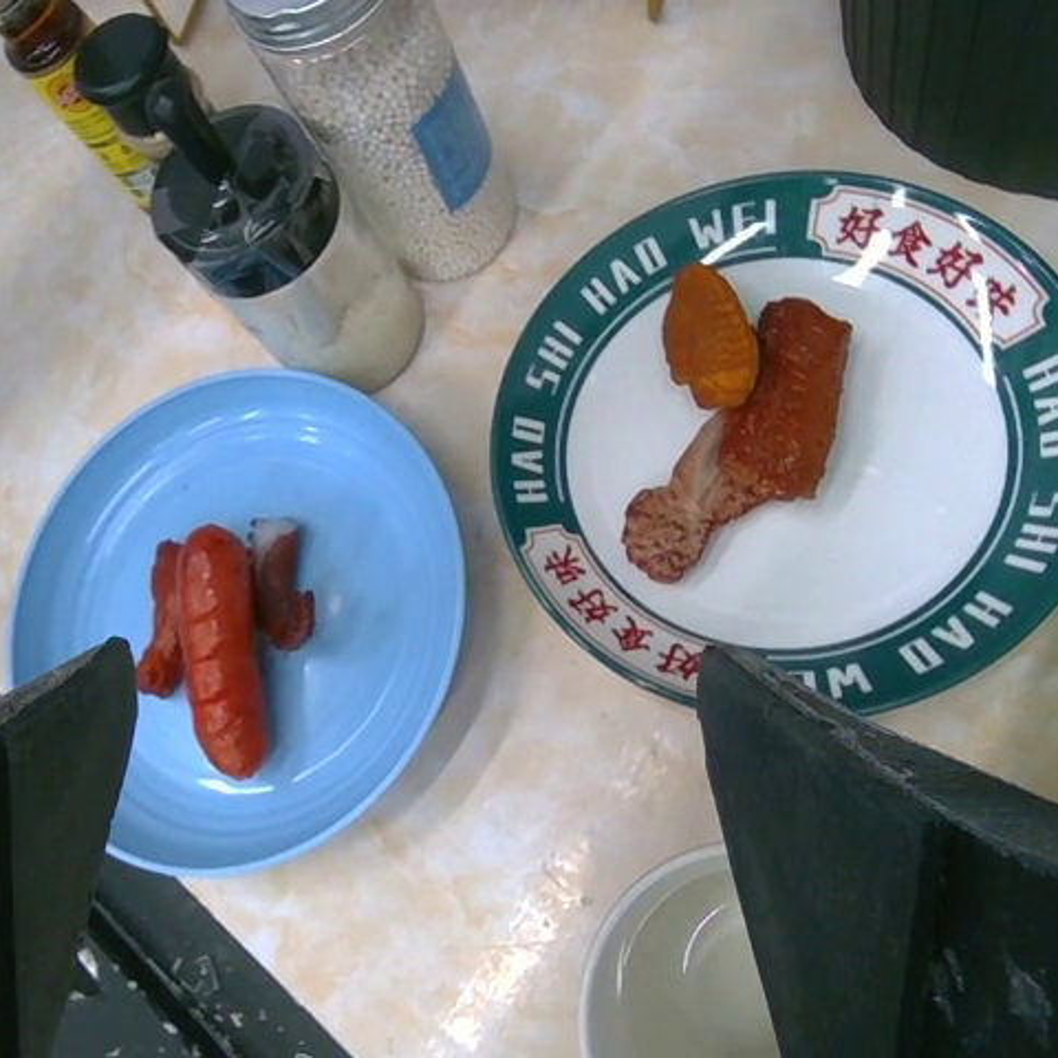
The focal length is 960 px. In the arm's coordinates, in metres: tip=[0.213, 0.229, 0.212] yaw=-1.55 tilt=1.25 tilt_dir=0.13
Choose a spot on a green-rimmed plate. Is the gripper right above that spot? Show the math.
Green-rimmed plate: at (1048, 441)
Spot straight below the gripper: (605, 792)
Offset right in the picture ~ 0.150 m
Offset up in the picture ~ 0.102 m
Picture right, in the arm's axes = (cos(yaw), sin(yaw)) = (cos(-1.55), sin(-1.55)) = (0.021, -1.000)
Picture up, in the arm's axes = (-sin(yaw), cos(yaw)) = (1.000, 0.021)
Move = offset right * picture right + offset up * picture up = 0.150 * (0.021, -1.000) + 0.102 * (1.000, 0.021) = (0.105, -0.148) m
New position = tip + move = (0.213, 0.229) + (0.105, -0.148) = (0.318, 0.081) m
Distance to move = sqrt(0.105**2 + (-0.148)**2) = 0.181 m
Lined up (within 0.02 m)? 0.181 >= 0.02, so no
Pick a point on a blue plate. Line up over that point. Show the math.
Blue plate: at (364, 508)
Spot straight below the gripper: (605, 792)
Offset right in the picture ~ -0.088 m
Offset up in the picture ~ 0.112 m
Picture right, in the arm's axes = (cos(yaw), sin(yaw)) = (cos(-1.55), sin(-1.55)) = (0.021, -1.000)
Picture up, in the arm's axes = (-sin(yaw), cos(yaw)) = (1.000, 0.021)
Move = offset right * picture right + offset up * picture up = -0.088 * (0.021, -1.000) + 0.112 * (1.000, 0.021) = (0.110, 0.090) m
New position = tip + move = (0.213, 0.229) + (0.110, 0.090) = (0.323, 0.319) m
Distance to move = sqrt(0.110**2 + 0.090**2) = 0.142 m
Lined up already (within 0.02 m)? 0.142 >= 0.02, so no
